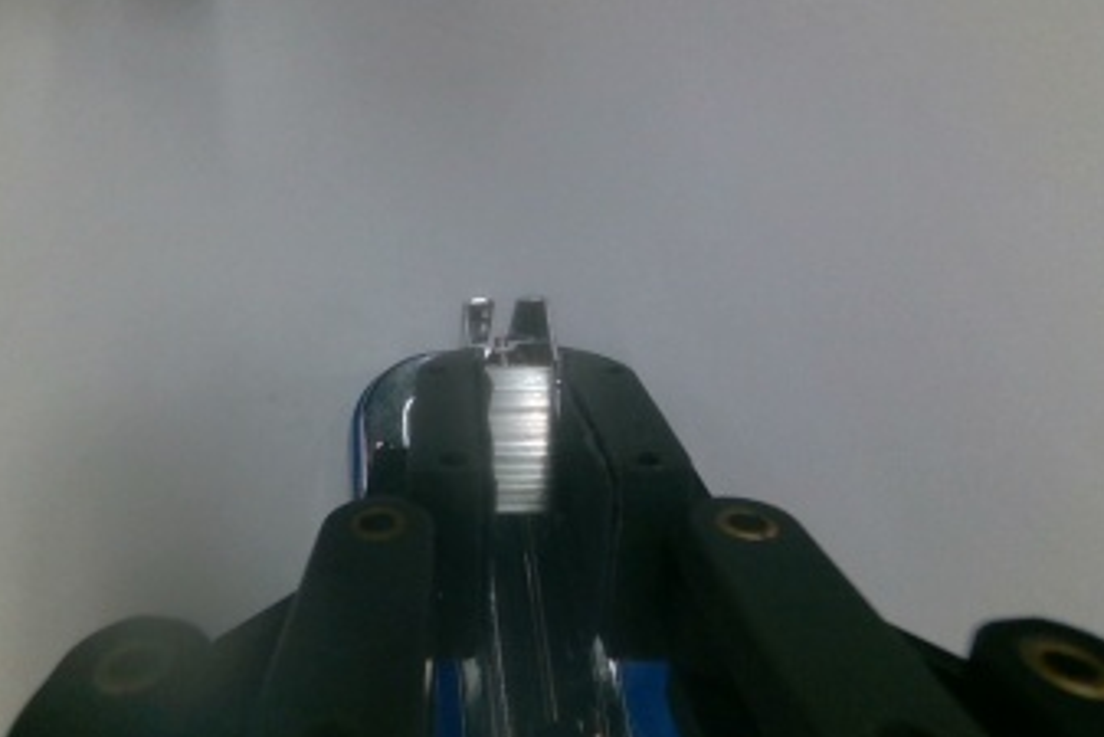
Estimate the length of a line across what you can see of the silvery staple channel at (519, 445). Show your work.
Physical span ≈ 1.9 cm
Edge pixels: (519, 365), (519, 512)
Apparent span = 512 − 365 = 147 px
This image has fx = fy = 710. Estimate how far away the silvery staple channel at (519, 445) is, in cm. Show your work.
Distance from the camera = focal length × physical span / apparent span = 710 × 1.9 / 147 = 9.2 cm
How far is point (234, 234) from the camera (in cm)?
17.7
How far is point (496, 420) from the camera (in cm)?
9.4
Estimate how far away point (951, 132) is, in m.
0.20
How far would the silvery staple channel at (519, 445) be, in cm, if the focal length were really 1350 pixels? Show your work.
Distance from the camera = focal length × physical span / apparent span = 1350 × 1.9 / 147 = 17.4 cm
